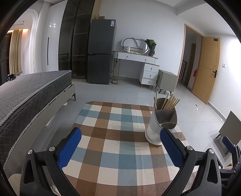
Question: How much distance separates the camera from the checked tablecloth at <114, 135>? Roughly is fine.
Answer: Roughly 15 in from the viewpoint.

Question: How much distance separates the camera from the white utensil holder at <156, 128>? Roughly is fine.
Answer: Roughly 13 in from the viewpoint.

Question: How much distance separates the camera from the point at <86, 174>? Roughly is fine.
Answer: Roughly 9 in from the viewpoint.

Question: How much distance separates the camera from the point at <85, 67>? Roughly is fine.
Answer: Roughly 73 in from the viewpoint.

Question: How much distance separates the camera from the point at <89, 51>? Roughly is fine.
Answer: Roughly 62 in from the viewpoint.

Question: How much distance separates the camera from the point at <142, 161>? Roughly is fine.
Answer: Roughly 11 in from the viewpoint.

